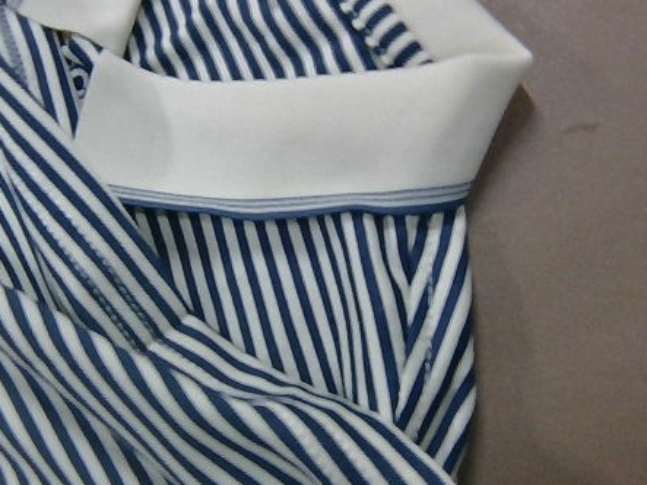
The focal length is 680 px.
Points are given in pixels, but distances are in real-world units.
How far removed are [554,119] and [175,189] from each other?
10.5 cm

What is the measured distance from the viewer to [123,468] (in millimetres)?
183

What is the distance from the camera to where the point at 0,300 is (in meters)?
0.18

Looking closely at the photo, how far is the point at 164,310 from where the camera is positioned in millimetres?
187

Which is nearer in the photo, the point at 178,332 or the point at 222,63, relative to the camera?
the point at 178,332

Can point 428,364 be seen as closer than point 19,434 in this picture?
Yes

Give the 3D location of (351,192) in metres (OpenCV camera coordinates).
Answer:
(0.007, -0.013, 0.180)

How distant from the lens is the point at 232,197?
18.8cm

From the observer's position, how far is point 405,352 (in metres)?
0.17

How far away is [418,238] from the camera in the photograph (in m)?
0.18

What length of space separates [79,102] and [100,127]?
18 mm

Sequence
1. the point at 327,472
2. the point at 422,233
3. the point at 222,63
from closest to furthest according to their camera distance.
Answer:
1. the point at 327,472
2. the point at 422,233
3. the point at 222,63

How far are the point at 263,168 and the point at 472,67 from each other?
0.06 metres

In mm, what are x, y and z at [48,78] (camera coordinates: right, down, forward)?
(-88, -53, 216)

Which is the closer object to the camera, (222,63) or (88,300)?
(88,300)

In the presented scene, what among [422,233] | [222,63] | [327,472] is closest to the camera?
[327,472]

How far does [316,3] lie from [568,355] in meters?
0.12

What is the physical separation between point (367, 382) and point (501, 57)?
0.289 ft

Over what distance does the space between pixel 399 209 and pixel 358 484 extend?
6.8cm

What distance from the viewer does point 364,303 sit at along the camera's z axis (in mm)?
176

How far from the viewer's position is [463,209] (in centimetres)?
17.9

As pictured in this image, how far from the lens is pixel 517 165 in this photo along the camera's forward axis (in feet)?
0.59

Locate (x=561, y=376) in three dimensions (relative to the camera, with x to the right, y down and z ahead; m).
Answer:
(0.058, 0.032, 0.165)
